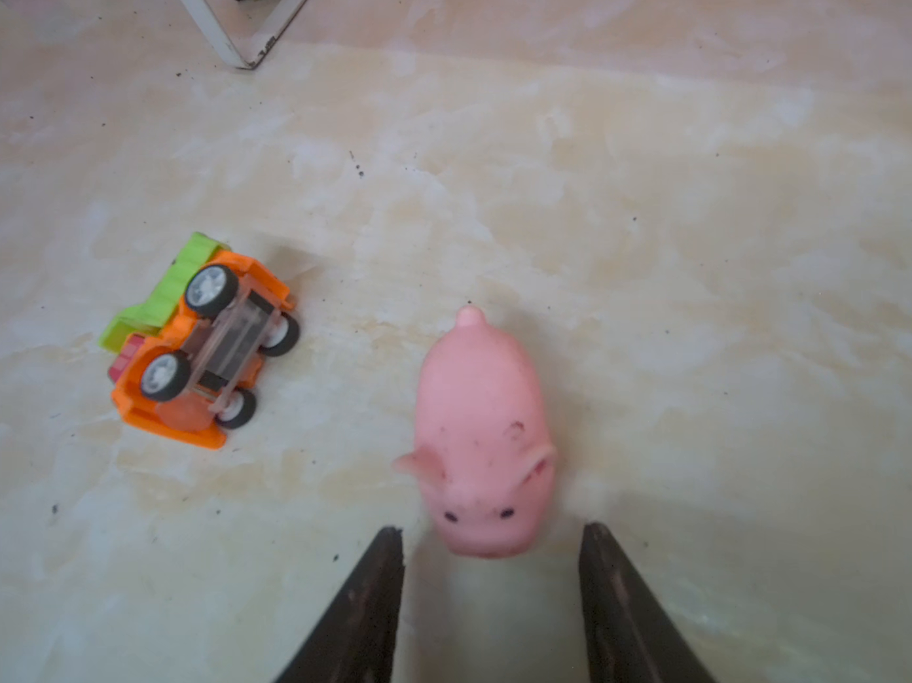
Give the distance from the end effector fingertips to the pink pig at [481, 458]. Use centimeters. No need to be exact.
2

